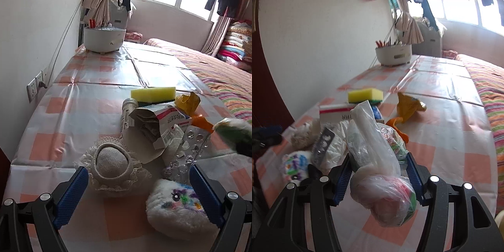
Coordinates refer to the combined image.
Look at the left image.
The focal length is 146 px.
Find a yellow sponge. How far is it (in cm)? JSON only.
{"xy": [152, 93], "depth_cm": 25.2}
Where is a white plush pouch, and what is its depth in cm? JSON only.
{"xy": [176, 207], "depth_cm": 12.2}
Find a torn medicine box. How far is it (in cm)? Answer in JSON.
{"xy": [155, 127], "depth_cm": 19.6}
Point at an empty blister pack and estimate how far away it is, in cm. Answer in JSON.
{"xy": [190, 146], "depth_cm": 18.1}
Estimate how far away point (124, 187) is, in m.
0.148
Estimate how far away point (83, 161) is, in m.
0.162
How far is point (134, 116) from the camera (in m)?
0.203
